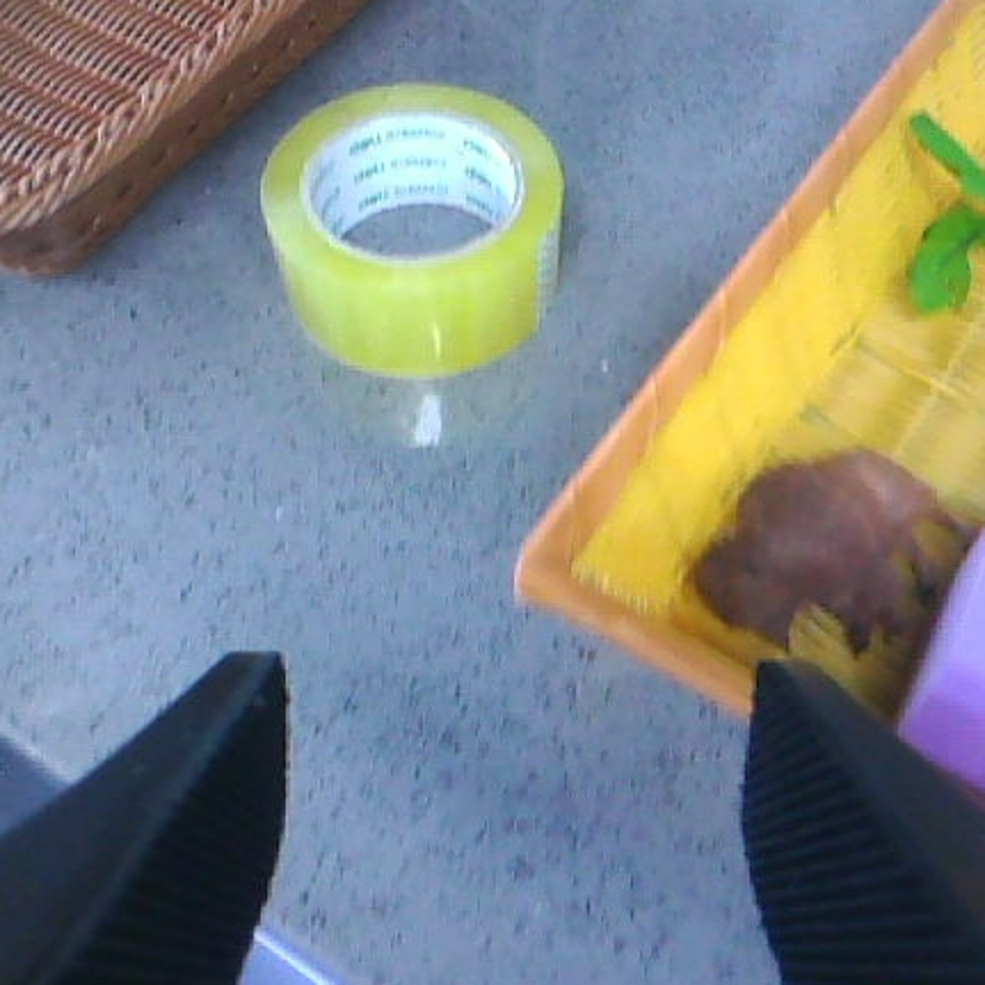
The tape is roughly 10.3 centimeters across.
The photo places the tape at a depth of 45.1 centimeters.
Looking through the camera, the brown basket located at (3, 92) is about 48.0 centimeters away.
